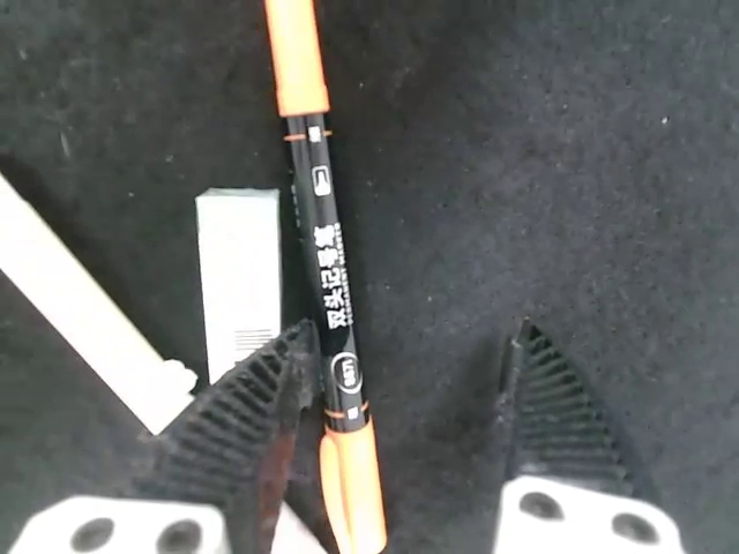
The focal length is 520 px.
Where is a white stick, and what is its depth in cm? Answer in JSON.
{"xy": [81, 313], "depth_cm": 12.4}
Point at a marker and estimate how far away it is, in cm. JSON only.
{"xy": [325, 266], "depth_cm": 12.5}
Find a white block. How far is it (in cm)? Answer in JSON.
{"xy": [239, 278], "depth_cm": 12.3}
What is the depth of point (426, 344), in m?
0.139
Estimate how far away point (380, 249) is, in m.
0.130
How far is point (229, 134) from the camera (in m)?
0.119
